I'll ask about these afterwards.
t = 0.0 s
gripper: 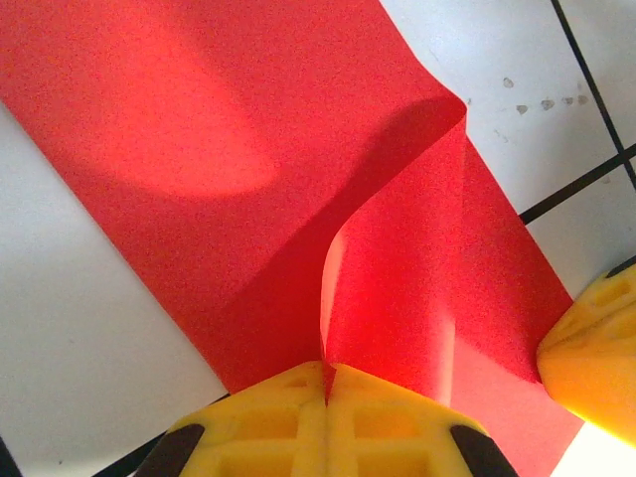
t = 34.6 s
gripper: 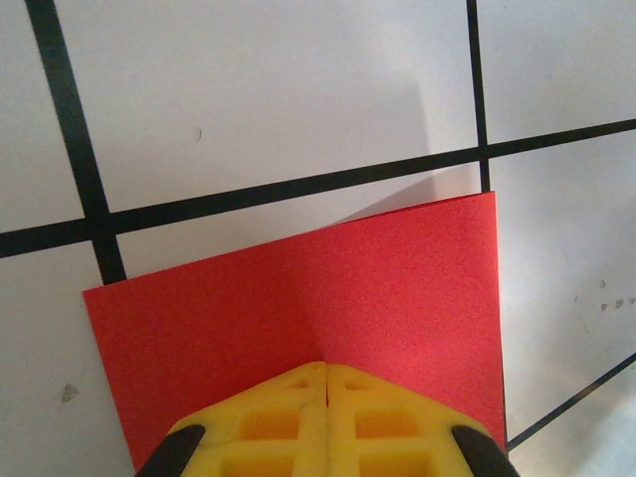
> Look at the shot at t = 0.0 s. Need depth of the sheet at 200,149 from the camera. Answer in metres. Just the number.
0.095
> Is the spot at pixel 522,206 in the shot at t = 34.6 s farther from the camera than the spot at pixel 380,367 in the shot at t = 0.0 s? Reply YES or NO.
YES
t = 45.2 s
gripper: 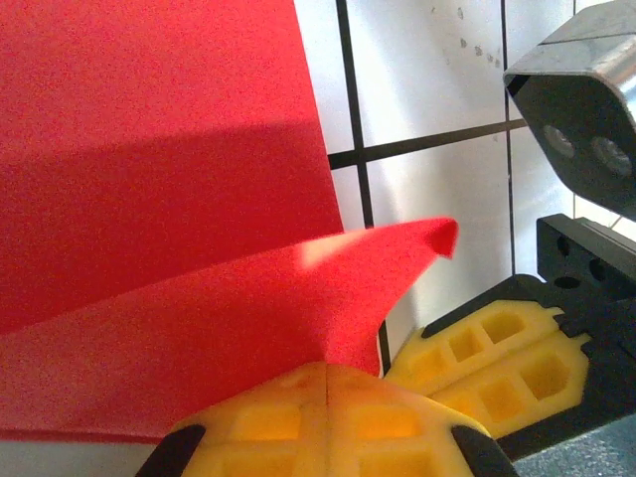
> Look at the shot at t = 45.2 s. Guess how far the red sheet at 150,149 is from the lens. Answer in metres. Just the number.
0.069
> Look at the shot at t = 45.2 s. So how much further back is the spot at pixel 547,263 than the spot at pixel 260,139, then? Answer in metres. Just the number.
0.056
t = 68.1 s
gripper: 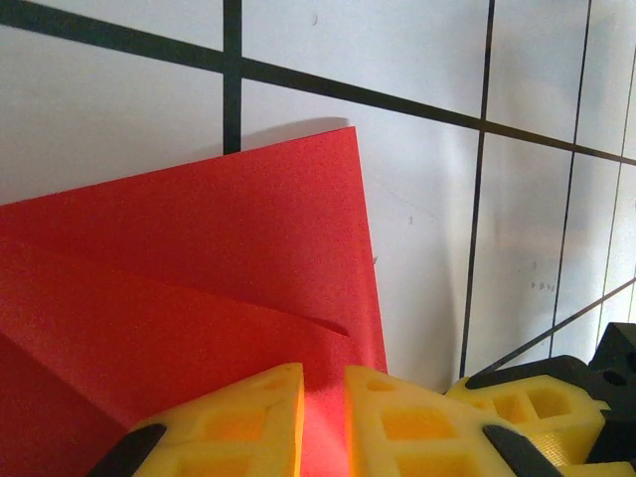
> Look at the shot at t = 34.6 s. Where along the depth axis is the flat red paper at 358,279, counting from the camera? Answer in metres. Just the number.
0.094
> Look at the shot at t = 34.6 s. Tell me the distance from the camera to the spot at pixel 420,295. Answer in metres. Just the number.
0.103
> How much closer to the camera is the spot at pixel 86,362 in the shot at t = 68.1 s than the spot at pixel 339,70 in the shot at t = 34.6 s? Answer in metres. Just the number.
0.025
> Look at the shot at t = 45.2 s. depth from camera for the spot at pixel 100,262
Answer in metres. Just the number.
0.065
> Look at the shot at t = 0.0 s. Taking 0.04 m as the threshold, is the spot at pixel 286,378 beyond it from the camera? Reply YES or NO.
YES
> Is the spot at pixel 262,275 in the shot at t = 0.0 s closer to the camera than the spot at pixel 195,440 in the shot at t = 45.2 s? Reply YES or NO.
NO
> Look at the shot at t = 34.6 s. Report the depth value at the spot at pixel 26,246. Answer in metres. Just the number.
0.065
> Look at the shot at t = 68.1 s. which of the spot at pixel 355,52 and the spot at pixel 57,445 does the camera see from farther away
spot at pixel 355,52
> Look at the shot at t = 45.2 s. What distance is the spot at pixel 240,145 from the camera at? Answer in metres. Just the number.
0.081
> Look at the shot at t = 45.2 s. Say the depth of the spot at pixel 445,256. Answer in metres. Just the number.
0.133
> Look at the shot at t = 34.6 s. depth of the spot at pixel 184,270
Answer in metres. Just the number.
0.076
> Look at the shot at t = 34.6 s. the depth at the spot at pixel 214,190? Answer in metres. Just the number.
0.078
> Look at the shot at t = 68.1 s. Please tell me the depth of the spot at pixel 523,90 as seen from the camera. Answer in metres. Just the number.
0.158
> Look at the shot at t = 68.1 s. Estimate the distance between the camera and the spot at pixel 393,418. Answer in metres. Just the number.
0.071
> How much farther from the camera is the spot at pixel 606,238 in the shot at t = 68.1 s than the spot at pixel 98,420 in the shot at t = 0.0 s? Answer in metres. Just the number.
0.186
